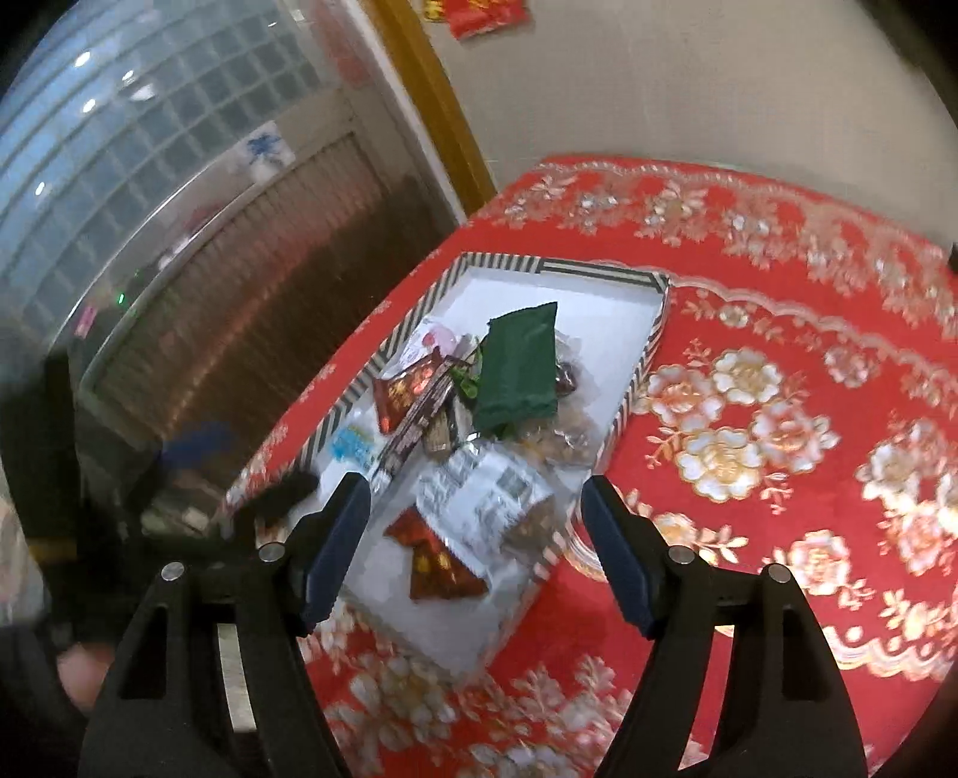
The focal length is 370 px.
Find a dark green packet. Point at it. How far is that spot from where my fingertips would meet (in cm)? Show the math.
Where the fingertips would meet: pixel (477, 493), depth: about 12.9 cm
Dark green packet: pixel (517, 382), depth: about 22.2 cm
Ahead = object depth - fingertip depth = 22.2 - 12.9 = 9.3 cm
Right of the fingertips: about 2.4 cm
Down from the fingertips: about -4.2 cm
Total distance = sqrt(ahead^2 + right^2 + down^2) = sqrt(9.3^2 + 2.4^2 + (-4.2)^2) = 10.5 cm
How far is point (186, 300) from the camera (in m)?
0.407
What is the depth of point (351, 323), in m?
0.651
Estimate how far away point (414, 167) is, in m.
0.631
